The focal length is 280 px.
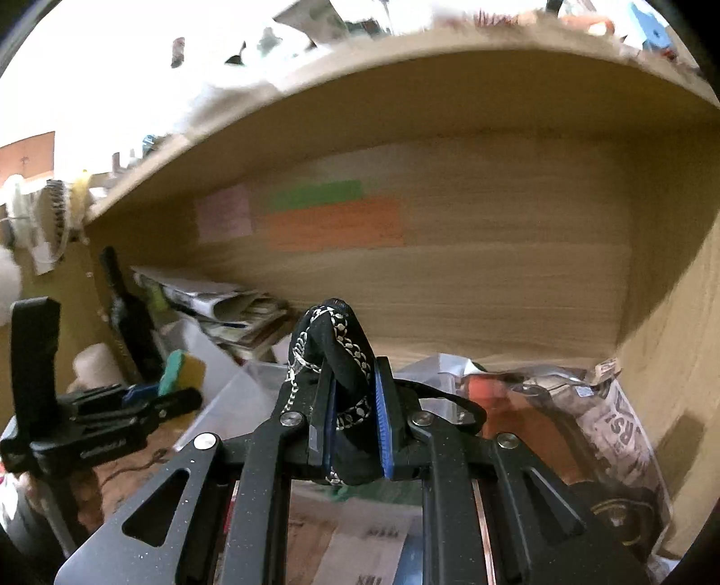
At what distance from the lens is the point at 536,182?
0.25 meters

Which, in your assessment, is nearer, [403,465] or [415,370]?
[403,465]

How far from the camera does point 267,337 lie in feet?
1.30

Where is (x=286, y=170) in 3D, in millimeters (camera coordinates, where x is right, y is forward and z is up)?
(-96, 360, 183)

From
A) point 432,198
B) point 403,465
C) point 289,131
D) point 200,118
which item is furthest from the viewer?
point 432,198

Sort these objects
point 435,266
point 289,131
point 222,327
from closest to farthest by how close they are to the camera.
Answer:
1. point 289,131
2. point 435,266
3. point 222,327

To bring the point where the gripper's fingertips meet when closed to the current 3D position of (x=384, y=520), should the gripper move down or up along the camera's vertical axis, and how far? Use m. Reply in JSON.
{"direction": "down", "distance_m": 0.170}

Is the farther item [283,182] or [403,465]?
[283,182]

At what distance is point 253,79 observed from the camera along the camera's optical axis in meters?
0.11

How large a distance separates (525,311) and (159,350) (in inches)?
19.89

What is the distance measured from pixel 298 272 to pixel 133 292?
315 millimetres

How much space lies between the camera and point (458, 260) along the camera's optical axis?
0.32 m

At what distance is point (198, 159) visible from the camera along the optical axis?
193 mm

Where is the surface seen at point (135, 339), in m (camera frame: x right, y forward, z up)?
(-0.315, 0.307, -0.059)

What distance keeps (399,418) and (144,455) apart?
16.33 inches

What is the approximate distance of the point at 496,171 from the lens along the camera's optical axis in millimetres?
263

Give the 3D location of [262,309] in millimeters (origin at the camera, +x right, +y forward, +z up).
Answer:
(-140, 411, -16)

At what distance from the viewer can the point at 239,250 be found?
1.476ft

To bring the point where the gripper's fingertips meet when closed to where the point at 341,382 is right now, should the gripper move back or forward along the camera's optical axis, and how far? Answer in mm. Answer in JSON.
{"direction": "back", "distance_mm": 24}

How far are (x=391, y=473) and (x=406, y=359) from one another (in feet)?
1.15

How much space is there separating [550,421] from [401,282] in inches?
10.81

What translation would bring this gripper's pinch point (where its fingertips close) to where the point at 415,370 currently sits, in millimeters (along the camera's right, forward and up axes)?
(82, 233, -60)

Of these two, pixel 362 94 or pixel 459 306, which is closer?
pixel 362 94

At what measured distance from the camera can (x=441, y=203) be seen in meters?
0.30

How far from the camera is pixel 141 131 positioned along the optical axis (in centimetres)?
22.1

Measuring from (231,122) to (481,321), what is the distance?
1.143 feet

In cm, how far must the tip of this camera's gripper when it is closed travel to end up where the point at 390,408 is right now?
4.6
